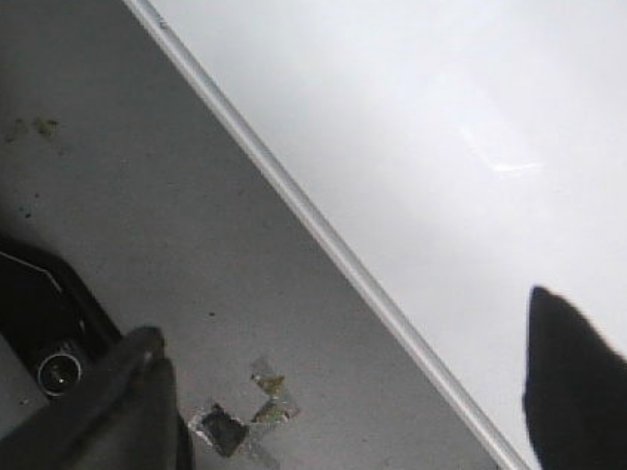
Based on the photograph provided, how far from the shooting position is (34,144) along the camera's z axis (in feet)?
3.845

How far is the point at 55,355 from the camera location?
92.0cm

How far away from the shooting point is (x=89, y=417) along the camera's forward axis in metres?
0.087

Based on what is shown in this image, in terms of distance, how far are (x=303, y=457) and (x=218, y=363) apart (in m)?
0.188

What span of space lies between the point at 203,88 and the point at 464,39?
0.638ft

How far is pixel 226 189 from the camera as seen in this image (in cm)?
118.2

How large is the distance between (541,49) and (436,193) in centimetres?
10.1

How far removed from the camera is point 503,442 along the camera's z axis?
44.0 cm

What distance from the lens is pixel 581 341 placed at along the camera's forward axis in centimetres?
10.1

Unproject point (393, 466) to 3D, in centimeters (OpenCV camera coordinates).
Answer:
(12.2, 34.8, 113.9)

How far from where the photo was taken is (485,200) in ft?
1.239

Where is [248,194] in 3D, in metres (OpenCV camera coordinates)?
(-0.105, -0.065, 1.183)

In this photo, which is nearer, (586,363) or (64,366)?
(586,363)

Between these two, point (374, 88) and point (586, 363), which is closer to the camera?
point (586, 363)

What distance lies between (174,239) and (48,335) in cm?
26.2

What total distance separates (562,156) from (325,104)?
0.142 m

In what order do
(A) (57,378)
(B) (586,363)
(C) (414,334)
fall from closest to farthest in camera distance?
(B) (586,363) → (C) (414,334) → (A) (57,378)

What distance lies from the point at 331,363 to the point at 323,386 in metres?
0.035

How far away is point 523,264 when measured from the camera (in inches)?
14.95

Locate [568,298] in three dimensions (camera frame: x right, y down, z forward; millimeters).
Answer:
(129, 32, 369)

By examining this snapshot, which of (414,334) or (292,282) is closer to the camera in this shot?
(414,334)

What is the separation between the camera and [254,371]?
1.142 m

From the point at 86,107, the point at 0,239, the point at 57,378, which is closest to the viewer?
the point at 57,378
